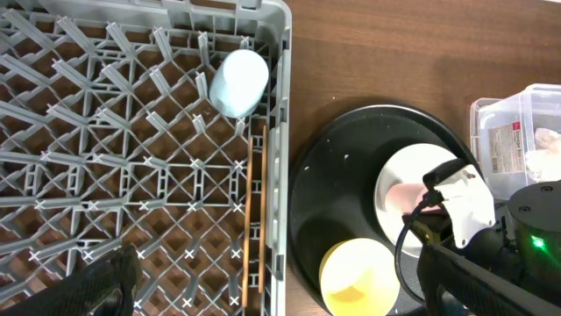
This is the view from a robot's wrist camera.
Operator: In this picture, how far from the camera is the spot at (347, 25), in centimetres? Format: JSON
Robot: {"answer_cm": 50.0}
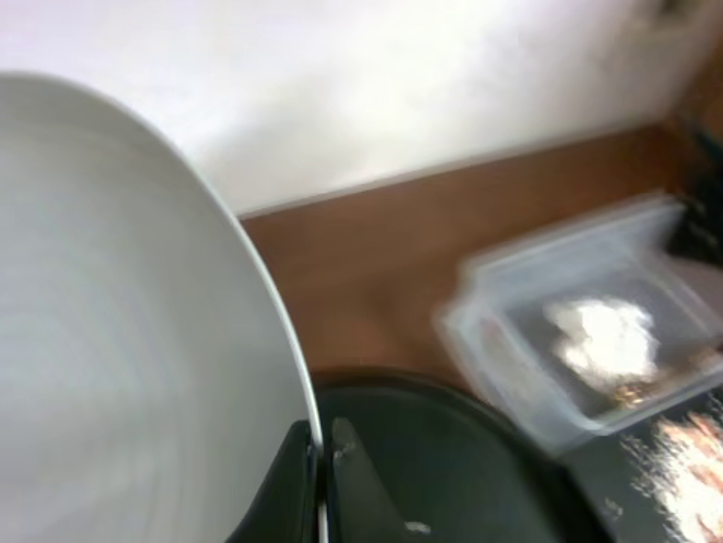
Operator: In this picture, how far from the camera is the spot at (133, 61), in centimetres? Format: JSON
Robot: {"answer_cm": 43.1}
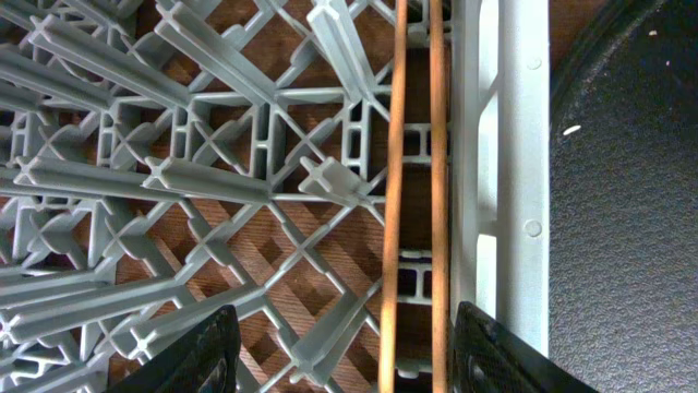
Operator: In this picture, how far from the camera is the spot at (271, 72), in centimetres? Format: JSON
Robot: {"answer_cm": 19.5}
